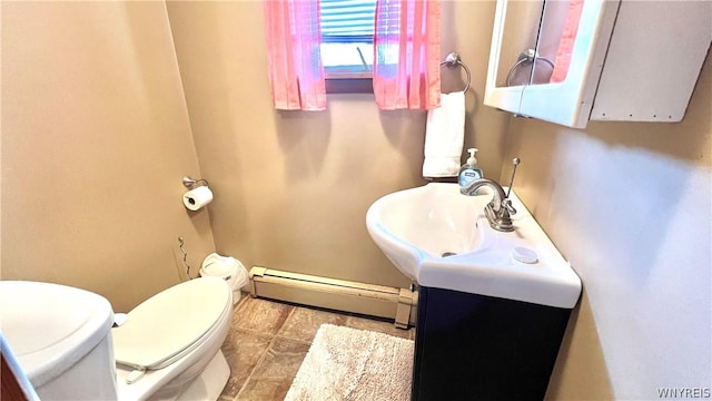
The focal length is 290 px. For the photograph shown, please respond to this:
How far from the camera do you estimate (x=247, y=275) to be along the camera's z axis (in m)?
1.76

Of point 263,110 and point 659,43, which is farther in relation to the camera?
point 263,110

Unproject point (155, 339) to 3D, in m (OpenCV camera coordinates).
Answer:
(-0.71, 0.49, 1.03)

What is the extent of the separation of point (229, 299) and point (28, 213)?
69 cm

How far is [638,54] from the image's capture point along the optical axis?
1.33ft

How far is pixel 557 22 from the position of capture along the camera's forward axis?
659 millimetres

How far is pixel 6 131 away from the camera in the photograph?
85 cm

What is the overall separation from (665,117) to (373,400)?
129 centimetres

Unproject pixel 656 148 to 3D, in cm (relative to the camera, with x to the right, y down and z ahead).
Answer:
(49, -8, 47)

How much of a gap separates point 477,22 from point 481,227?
0.81 metres

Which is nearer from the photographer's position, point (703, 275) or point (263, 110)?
point (703, 275)

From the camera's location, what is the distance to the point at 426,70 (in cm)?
113

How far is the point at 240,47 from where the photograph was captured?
4.34 feet

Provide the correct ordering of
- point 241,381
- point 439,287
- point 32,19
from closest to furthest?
point 439,287
point 32,19
point 241,381

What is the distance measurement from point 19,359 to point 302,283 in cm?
117

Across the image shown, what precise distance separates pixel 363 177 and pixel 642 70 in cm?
108

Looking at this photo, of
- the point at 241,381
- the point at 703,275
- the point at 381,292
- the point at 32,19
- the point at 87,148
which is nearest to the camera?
the point at 703,275

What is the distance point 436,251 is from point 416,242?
80mm

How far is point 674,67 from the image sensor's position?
1.34 feet

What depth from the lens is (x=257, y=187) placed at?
1.57 meters

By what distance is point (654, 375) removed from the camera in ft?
1.54

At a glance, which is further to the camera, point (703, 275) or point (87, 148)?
point (87, 148)

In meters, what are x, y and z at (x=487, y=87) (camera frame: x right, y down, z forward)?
(0.49, -0.42, 1.09)
